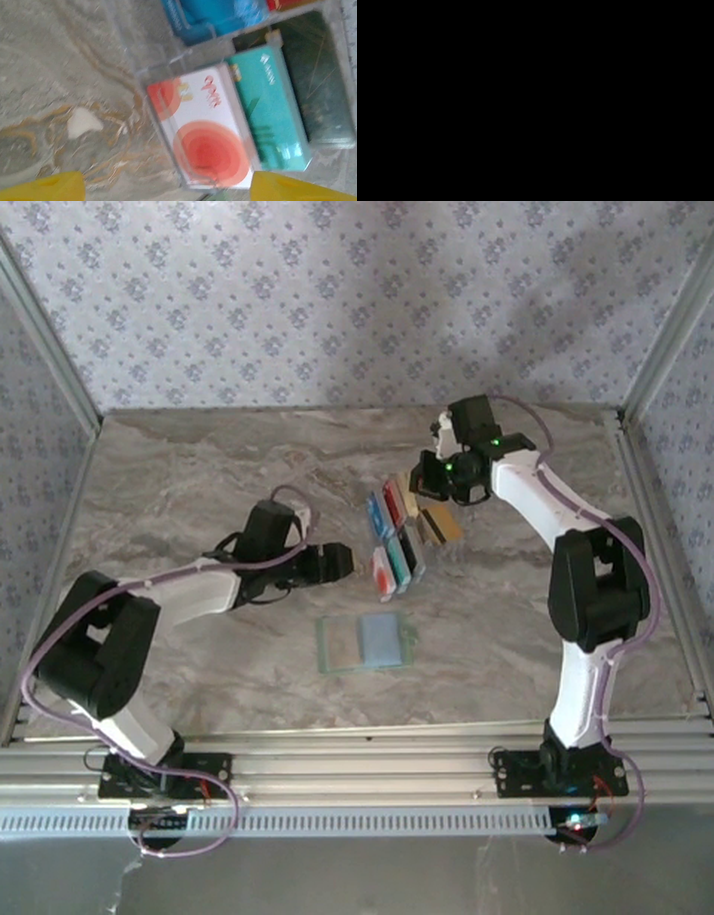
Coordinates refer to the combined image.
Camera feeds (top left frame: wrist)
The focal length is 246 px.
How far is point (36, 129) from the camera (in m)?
0.130
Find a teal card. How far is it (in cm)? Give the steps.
Position in the image: (267, 111)
Opposite edges: (245, 111), (295, 98)
Apparent span = √((295 − 245)² + (111 − 98)²) = 52 px
Physical span ≈ 3.1 cm
Distance from the camera = focal length × physical span ÷ apparent span = 246 × 3.1 ÷ 52 = 14.7 cm
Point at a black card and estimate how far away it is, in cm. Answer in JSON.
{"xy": [317, 92], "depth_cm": 14.9}
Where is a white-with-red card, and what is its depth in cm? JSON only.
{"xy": [207, 130], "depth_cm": 15.8}
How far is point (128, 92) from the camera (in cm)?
16.9
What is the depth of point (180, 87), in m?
0.157
